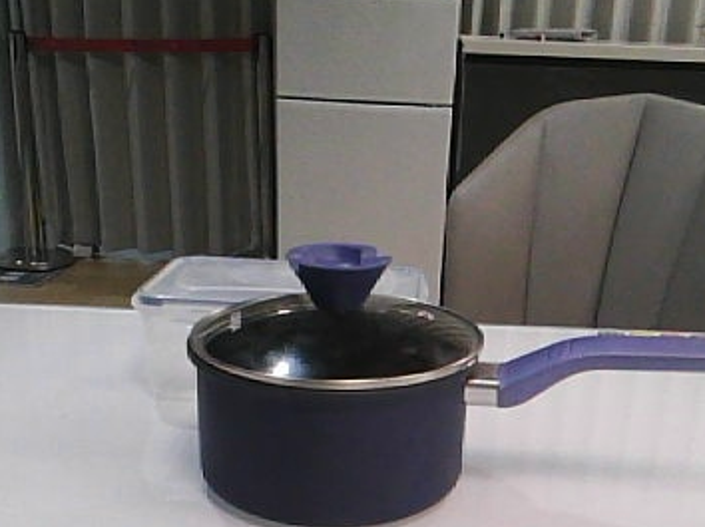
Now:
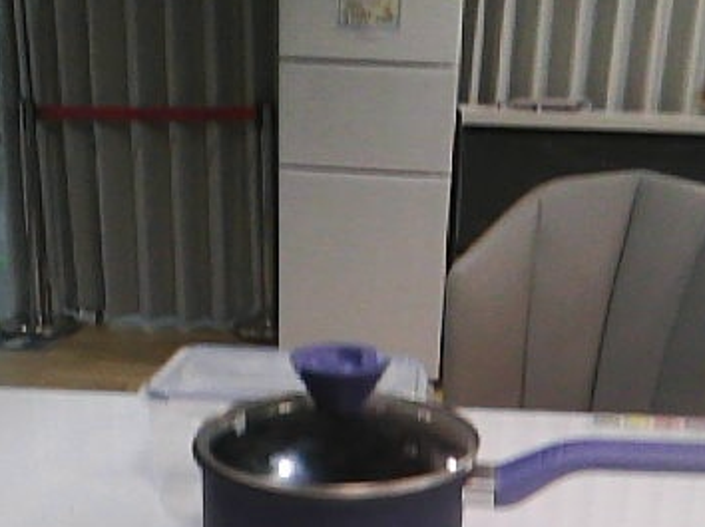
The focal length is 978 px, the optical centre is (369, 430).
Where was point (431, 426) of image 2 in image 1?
[433, 324]
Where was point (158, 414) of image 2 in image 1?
[153, 324]
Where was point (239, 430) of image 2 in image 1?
[235, 328]
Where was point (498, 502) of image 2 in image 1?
[501, 402]
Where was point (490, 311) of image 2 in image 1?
[492, 235]
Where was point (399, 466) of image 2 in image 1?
[400, 363]
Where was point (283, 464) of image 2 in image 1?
[281, 360]
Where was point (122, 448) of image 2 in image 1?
[116, 358]
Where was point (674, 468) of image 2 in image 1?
[682, 362]
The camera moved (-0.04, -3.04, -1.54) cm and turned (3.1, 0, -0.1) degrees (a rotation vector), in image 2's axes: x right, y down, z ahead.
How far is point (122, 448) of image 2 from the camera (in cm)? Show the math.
Match in image 1: (116, 358)
Lens distortion: small
Corrected for the turn = (116, 358) rotated by (-3.1, 0, 0.1) degrees = (117, 411)
Parallax in y = 411 - 448 = -37 px
Pixels from centre = 411 - 430 = -19 px
Depth = (focal length * move down - pixels from centre * move ahead) / parallax = (978 * (-3.04) - (-19) * (-1.54)) / (-37) = (-2973.12 - 29.26) / (-37) = -3002.38 / (-37) = 81.1 cm
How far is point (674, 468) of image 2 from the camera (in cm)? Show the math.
Match in image 1: (682, 362)
Lens distortion: small
Corrected for the turn = (682, 362) rotated by (-3.1, 0, 0.1) degrees = (681, 416)
Parallax in y = 416 - 468 = -52 px
Pixels from centre = 416 - 430 = -14 px
Depth = (focal length * move down - pixels from centre * move ahead) / parallax = (978 * (-3.04) - (-14) * (-1.54)) / (-52) = (-2973.12 - 21.56) / (-52) = -2994.68 / (-52) = 57.6 cm
